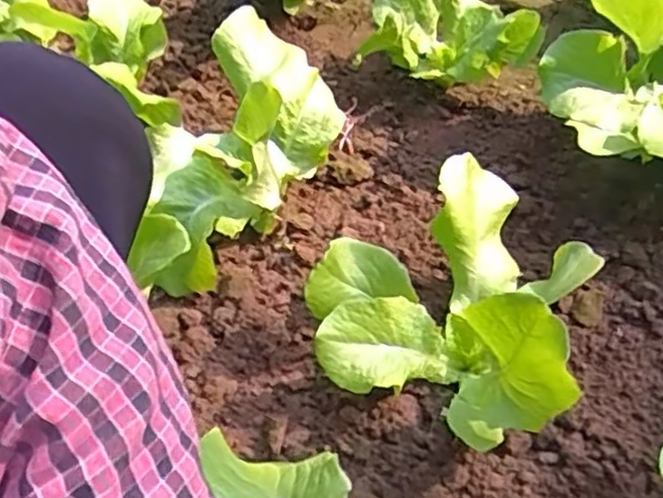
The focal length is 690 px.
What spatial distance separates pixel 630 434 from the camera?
1.831ft

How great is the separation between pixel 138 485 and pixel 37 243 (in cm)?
10.6

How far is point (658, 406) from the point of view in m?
0.574

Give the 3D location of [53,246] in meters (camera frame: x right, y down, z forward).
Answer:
(-0.110, -0.001, 0.280)

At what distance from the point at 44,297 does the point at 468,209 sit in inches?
15.50

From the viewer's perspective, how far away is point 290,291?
27.01 inches

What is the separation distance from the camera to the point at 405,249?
2.314 ft

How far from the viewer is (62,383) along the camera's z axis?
0.891ft

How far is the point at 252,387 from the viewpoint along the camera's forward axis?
63.1cm

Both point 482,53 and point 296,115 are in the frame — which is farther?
point 482,53

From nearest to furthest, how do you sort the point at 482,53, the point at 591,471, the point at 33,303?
the point at 33,303, the point at 591,471, the point at 482,53

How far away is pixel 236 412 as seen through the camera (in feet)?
2.022

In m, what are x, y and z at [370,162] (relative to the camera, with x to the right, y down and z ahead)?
(0.046, -0.100, 0.788)

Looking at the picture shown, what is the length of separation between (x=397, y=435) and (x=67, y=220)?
14.36 inches

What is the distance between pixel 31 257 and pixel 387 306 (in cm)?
33.1

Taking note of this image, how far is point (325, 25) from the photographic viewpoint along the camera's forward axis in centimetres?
97.2

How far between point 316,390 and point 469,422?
5.73 inches

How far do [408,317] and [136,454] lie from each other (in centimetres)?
32.3

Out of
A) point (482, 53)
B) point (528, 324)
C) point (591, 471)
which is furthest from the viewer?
point (482, 53)

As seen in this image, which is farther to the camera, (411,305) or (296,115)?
(296,115)

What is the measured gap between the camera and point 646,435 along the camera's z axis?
55.7cm

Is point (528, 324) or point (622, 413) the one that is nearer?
point (528, 324)

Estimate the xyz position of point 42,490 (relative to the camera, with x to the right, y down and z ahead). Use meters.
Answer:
(-0.110, 0.092, 0.273)
